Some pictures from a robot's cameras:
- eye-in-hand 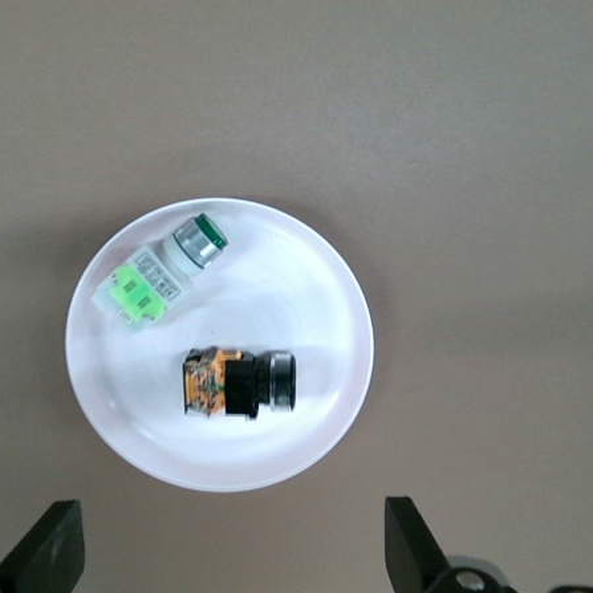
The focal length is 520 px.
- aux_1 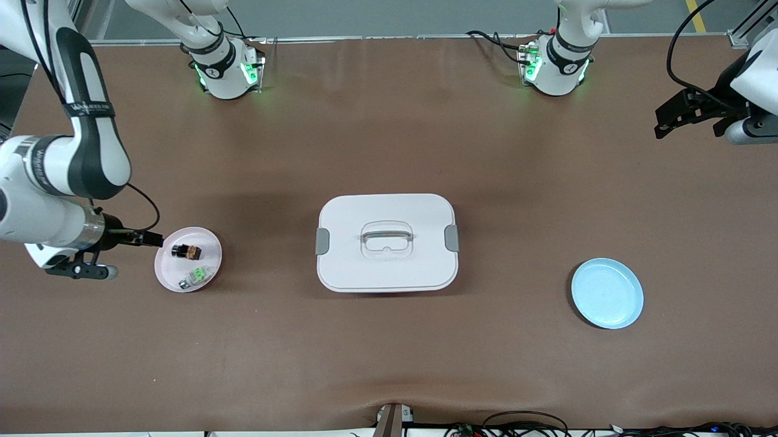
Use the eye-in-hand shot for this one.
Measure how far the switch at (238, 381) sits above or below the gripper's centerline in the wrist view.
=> Up by 0.7 cm
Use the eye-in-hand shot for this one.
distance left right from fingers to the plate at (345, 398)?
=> Right by 6.2 cm
